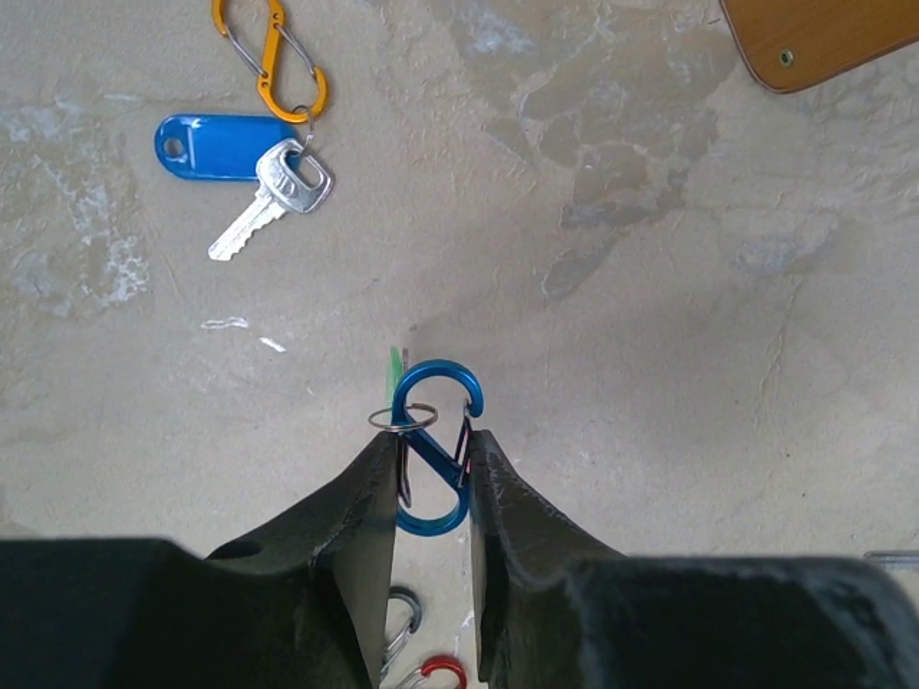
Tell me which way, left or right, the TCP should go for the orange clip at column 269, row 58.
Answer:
Confirmed: left.
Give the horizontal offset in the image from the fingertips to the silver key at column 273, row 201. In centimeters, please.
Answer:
Something like 6.1 cm left.
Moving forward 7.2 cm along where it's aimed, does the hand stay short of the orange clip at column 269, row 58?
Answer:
yep
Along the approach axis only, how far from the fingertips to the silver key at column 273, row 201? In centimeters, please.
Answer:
That'd be 9.3 cm.
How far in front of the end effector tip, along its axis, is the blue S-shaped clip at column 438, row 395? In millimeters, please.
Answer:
53 mm from the fingertips.
